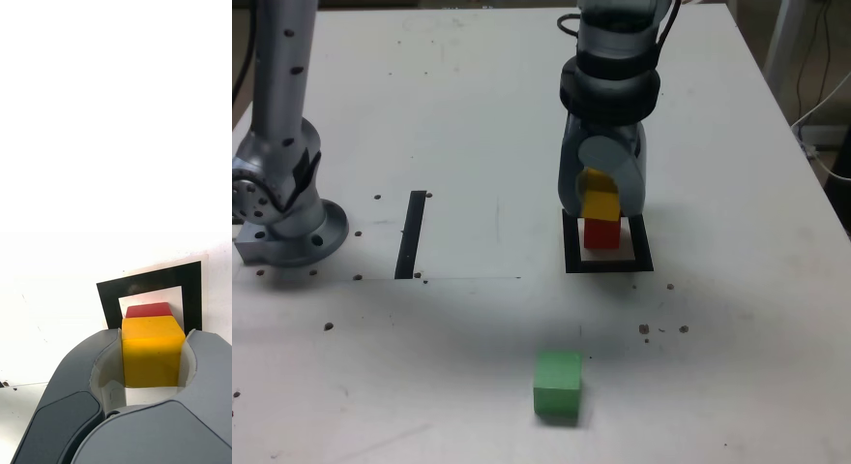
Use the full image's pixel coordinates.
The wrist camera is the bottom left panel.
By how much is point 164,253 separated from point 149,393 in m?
0.164

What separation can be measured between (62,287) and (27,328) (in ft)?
0.217

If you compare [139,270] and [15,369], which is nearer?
[139,270]

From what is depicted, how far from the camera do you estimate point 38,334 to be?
219 millimetres

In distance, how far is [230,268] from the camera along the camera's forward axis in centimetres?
16.4

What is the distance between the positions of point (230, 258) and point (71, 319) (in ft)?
0.530

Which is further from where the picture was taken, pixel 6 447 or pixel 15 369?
pixel 6 447

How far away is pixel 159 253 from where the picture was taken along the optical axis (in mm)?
164

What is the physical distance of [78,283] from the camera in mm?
185

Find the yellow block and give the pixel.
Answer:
(153, 353)

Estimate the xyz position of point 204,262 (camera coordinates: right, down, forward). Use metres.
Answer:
(0.079, -0.076, 0.164)

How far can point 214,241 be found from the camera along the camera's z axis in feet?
0.511

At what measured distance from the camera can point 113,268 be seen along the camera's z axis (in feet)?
0.574

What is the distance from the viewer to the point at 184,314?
18.9 cm

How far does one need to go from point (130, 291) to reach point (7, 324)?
14.3cm

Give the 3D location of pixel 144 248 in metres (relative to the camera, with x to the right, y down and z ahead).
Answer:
(0.025, -0.087, 0.164)

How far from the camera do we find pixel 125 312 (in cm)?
19.5

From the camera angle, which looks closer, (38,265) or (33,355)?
(38,265)
